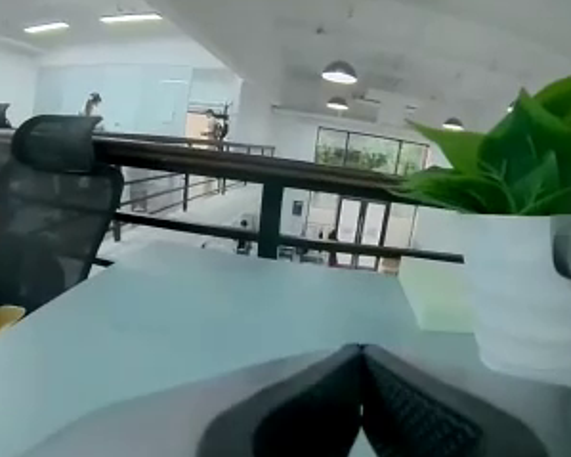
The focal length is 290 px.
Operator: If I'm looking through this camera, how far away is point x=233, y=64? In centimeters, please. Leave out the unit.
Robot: 405.7
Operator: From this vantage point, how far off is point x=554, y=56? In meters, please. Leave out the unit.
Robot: 2.920
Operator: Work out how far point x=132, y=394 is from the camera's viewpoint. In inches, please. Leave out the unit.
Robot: 12.7
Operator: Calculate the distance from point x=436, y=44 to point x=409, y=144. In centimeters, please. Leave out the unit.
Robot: 317.9
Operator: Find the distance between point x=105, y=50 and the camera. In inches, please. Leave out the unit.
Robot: 194.2
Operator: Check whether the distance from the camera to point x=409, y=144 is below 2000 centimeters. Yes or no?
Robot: yes
